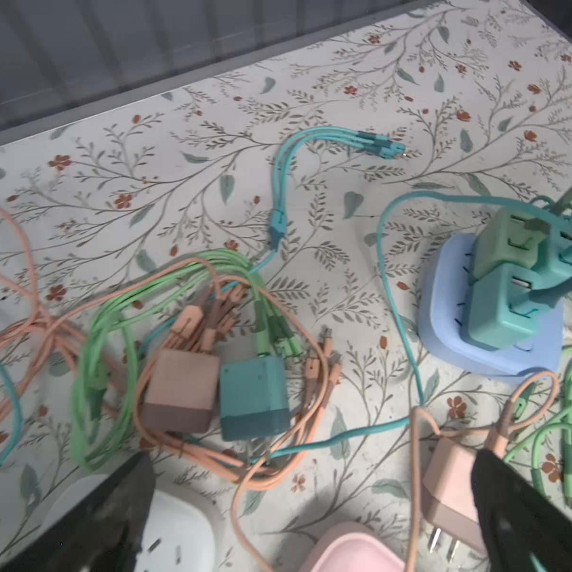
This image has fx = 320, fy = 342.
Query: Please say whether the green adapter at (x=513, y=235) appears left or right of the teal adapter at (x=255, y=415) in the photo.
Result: right
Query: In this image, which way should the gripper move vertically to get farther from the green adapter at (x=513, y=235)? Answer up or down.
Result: down
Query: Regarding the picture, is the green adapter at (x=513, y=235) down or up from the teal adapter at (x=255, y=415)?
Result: up
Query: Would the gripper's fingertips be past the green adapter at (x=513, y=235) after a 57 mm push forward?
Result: No
